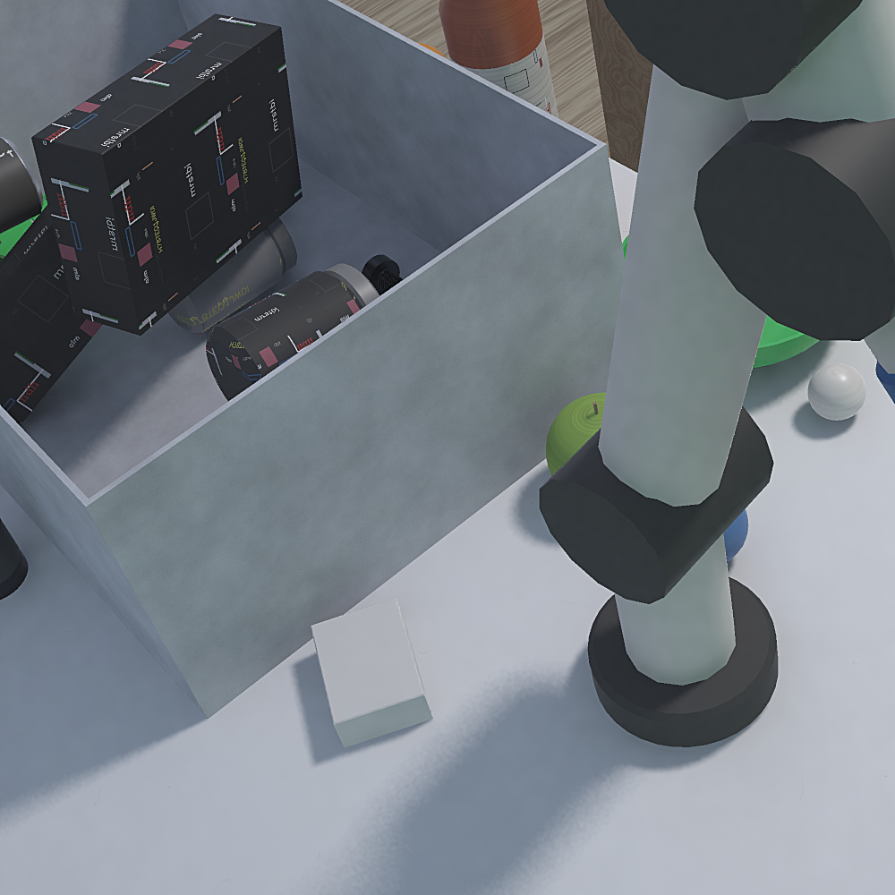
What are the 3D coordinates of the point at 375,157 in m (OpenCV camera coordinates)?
(-0.060, -0.240, 1.293)

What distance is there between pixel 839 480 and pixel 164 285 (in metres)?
0.499

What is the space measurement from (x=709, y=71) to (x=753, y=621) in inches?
19.31

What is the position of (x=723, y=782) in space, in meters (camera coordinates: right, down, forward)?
(0.164, 0.199, 0.925)

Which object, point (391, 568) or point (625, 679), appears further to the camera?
point (391, 568)

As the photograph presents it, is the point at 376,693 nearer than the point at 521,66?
Yes

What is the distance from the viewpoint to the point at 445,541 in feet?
3.587

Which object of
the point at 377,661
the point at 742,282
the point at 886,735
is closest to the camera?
the point at 742,282

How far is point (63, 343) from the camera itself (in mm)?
1234

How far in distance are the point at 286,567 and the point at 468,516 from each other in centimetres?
15.5

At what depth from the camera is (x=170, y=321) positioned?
1.312m

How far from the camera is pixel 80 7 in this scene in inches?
54.43

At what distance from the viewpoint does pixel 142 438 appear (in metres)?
1.223

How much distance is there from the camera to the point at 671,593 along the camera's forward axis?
0.869m

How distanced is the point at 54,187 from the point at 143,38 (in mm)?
408

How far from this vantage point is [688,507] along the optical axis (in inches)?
31.85

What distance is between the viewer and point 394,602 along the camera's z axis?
1029 millimetres
